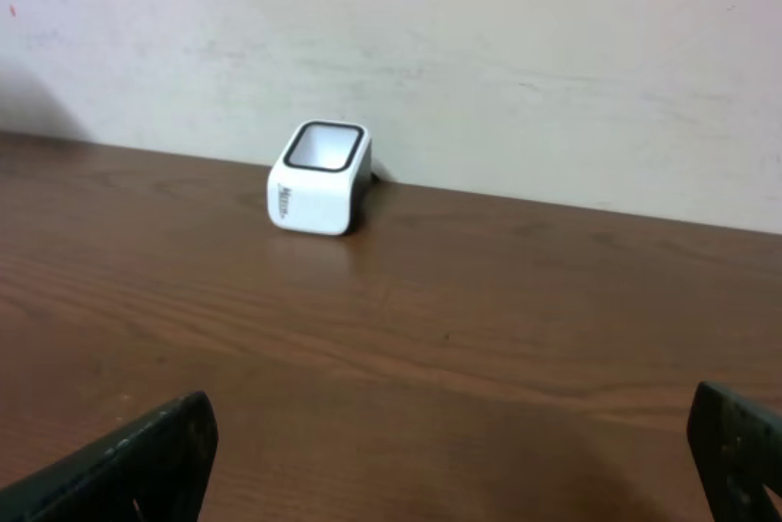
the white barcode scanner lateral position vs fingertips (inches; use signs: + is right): -4.9
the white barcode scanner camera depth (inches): 18.3
